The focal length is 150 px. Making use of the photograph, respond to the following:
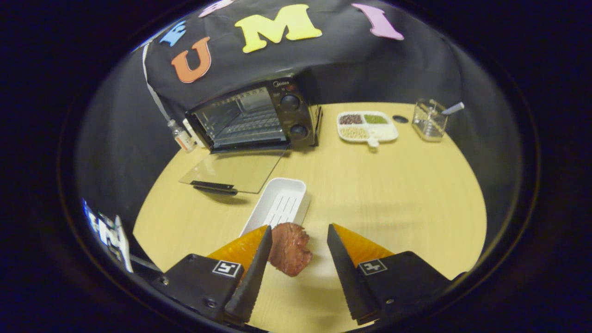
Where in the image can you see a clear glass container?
[430,121]

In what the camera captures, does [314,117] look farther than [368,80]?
No

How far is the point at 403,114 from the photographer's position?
0.385 meters

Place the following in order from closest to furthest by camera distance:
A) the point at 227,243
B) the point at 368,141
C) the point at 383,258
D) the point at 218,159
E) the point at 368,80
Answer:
1. the point at 383,258
2. the point at 227,243
3. the point at 368,141
4. the point at 218,159
5. the point at 368,80

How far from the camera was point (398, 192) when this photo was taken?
211 millimetres

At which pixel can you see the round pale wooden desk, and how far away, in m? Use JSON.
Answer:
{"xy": [397, 185], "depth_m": 0.222}

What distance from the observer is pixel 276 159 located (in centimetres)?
35.0

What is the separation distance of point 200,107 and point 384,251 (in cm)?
45.4

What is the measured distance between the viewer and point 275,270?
0.164 metres

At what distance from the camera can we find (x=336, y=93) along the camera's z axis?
1.786 ft

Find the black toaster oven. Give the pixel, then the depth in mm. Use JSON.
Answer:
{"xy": [259, 115], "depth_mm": 475}

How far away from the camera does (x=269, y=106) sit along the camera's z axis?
1.608ft

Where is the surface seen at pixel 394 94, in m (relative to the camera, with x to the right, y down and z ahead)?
(0.432, -0.393, 0.488)

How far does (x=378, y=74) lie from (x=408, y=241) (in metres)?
0.672

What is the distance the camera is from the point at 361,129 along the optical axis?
0.342 metres

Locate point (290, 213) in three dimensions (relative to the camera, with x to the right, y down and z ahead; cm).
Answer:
(-1.6, 8.2, 22.8)

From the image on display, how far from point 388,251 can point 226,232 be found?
262 mm

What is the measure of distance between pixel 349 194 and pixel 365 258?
0.557 ft

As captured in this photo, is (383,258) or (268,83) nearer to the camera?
(383,258)

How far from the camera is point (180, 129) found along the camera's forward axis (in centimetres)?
46.6

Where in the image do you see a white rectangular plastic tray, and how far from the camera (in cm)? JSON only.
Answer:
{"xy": [282, 203], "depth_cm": 24.5}
